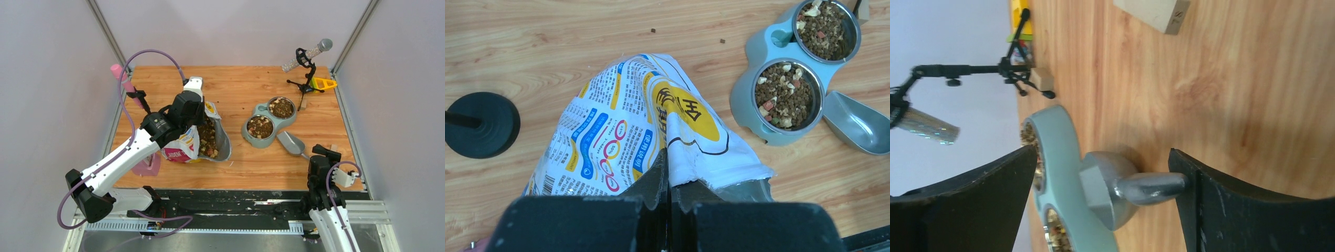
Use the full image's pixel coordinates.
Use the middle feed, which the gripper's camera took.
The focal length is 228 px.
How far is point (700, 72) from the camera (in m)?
0.426
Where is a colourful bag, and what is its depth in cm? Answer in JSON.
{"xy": [613, 126], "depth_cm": 18.2}
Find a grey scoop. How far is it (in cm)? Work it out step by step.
Position in the image: (859, 126)
Edge pixels: (848, 144), (867, 106)
Apparent size = √((867 − 848)² + (144 − 106)²) = 42 px
Real size ≈ 8.1 cm
Depth = focal length × real size / apparent size = 228 × 8.1 / 42 = 44.0 cm
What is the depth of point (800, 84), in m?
0.387
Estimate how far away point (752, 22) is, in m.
0.452
